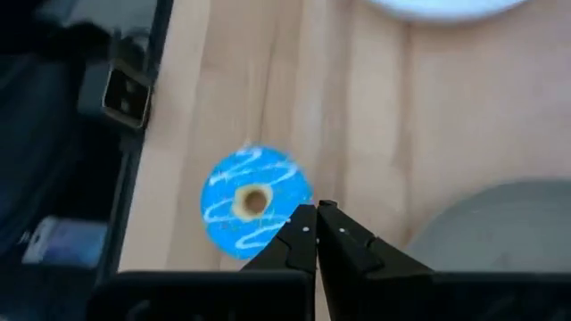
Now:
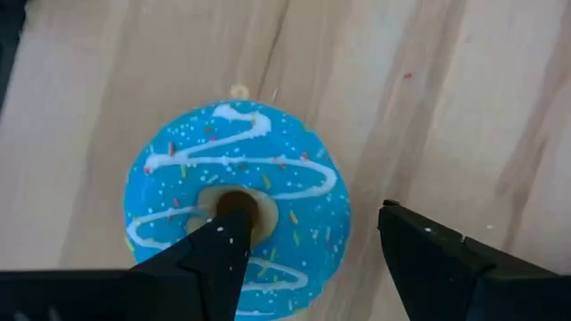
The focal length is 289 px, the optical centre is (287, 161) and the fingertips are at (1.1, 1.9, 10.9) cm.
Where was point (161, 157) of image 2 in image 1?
[216, 177]
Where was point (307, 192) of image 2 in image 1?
[283, 177]
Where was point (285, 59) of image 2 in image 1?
[268, 120]
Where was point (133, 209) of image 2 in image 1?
[205, 204]
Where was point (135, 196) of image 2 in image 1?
[206, 198]
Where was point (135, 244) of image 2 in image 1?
[206, 222]
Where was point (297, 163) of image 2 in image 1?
[276, 166]
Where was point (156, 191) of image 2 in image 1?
[216, 193]
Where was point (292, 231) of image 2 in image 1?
[280, 197]
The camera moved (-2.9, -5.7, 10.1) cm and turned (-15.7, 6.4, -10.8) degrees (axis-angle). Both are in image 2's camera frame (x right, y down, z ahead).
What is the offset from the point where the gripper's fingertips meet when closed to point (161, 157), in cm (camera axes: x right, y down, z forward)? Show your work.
Match in image 1: (216, 177)
Lens distortion: small
Corrected for the turn = (216, 177) rotated by (15.7, -6.4, 10.8) degrees = (184, 78)
Shift in y = 78 − 157 = -79 px
Pixels from centre = 78 − 161 = -83 px
Depth = (focal length × move down − pixels from centre × move ahead) / shift = (289 × (-5.7) − (-83) × 10.1) / (-79) = (-1647.3 − (-838.3)) / (-79) = -809 / (-79) = 10.2 cm
Right of the camera = (x − centre x) × depth / focal length = (161 − 287) × 10.2 / 289 = -4.4 cm
Down from the camera = (y − centre y) × depth / focal length = (157 − 161) × 10.2 / 289 = -0.1 cm
From the fingertips = (right, down, depth) − fingertips = (-4.4, -0.1, 10.2) − (1.1, 1.9, 10.9) = (-5.5, -2.0, -0.7) cm
If I closed now, would that point be between the fingertips? no
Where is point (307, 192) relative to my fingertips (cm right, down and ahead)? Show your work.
Match in image 1: (283, 177)
Lens distortion: small
Corrected for the turn = (283, 177) rotated by (15.7, -6.4, 10.8) degrees = (255, 93)
Shift in y = 93 − 192 = -99 px
Pixels from centre = 93 − 161 = -68 px
Depth = (focal length × move down − pixels from centre × move ahead) / shift = (289 × (-5.7) − (-68) × 10.1) / (-99) = (-1647.3 − (-686.8)) / (-99) = -960.5 / (-99) = 9.7 cm
Right of the camera = (x − centre x) × depth / focal length = (307 − 287) × 9.7 / 289 = 0.7 cm
Down from the camera = (y − centre y) × depth / focal length = (192 − 161) × 9.7 / 289 = 1.0 cm
From the fingertips = (right, down, depth) − fingertips = (0.7, 1.0, 9.7) − (1.1, 1.9, 10.9) = (-0.4, -0.9, -1.2) cm
If I closed now, would that point be between the fingertips? maybe
